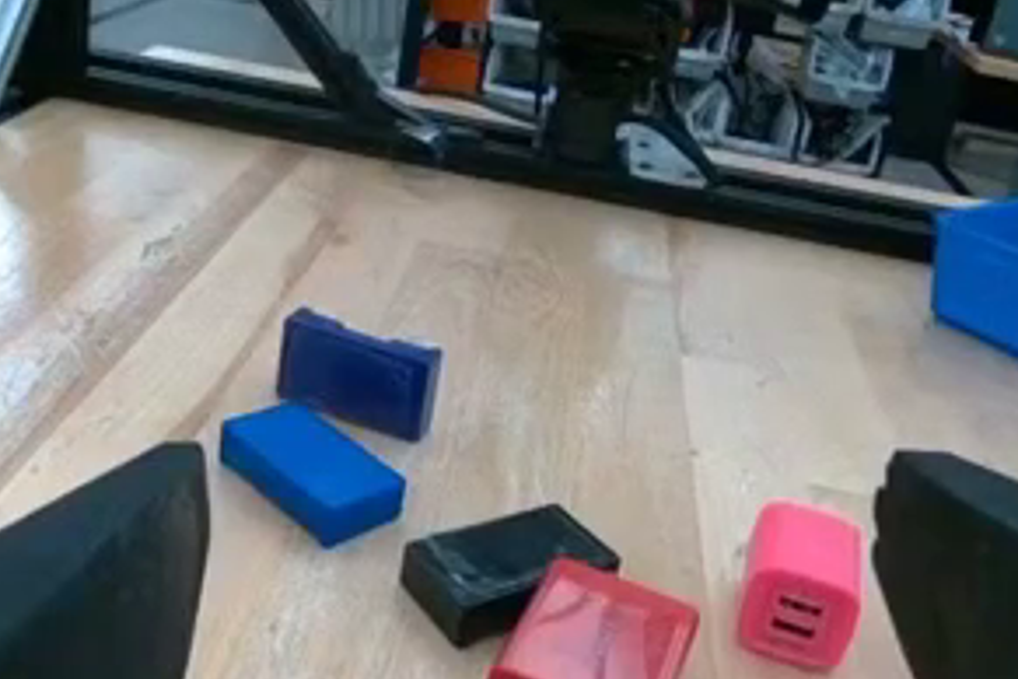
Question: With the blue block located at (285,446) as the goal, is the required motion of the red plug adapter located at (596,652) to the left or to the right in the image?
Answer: left

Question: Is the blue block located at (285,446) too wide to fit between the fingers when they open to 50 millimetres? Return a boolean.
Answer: False

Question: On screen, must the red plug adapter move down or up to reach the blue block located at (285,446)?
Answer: up

